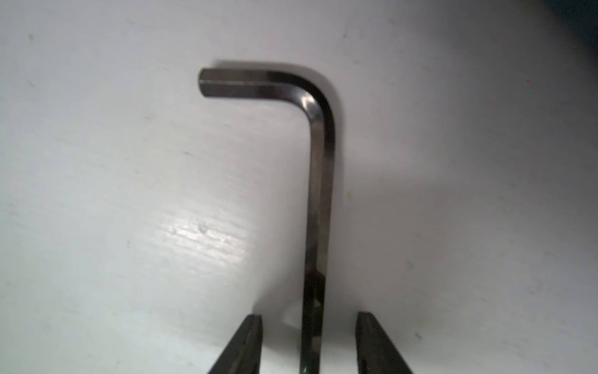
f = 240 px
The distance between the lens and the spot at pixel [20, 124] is 7.4 cm.
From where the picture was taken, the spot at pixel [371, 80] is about 7.0 cm away.
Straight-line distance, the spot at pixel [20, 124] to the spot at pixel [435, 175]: 12.8 cm.
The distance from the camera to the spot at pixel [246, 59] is 7.0 cm.
